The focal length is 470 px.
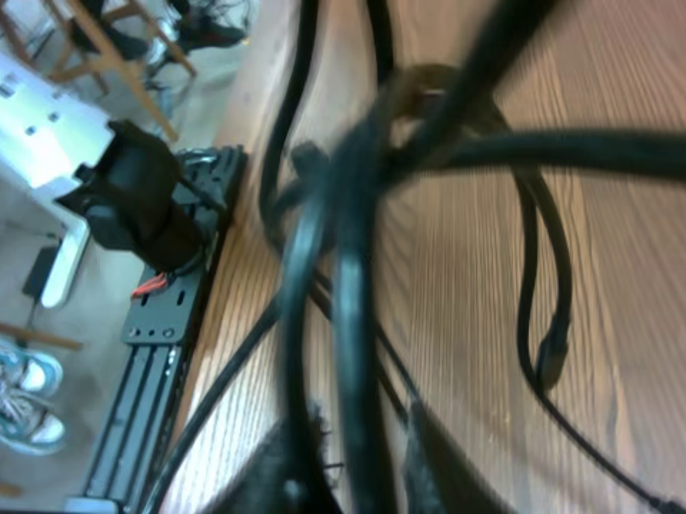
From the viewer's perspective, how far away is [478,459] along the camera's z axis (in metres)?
0.335

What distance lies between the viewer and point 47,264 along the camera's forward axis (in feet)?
5.453

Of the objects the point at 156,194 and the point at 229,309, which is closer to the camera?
the point at 156,194

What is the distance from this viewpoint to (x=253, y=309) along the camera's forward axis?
456 mm

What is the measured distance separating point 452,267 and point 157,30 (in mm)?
2008

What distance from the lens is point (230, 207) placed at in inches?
20.21

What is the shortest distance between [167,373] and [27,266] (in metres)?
1.590

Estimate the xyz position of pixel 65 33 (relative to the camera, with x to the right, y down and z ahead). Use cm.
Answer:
(-100.9, -81.5, 173.2)

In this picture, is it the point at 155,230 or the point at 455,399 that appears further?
the point at 155,230

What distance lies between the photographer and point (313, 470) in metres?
0.073

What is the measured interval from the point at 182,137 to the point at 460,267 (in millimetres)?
1733

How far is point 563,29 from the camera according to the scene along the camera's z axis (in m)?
0.549

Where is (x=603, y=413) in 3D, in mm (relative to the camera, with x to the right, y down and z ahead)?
(191, 115, 327)

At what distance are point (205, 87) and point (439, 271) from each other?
192.4cm

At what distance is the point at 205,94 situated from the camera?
2022 millimetres

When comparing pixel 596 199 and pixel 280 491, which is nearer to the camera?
pixel 280 491

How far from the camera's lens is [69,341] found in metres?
1.441

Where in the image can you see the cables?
[332, 286]
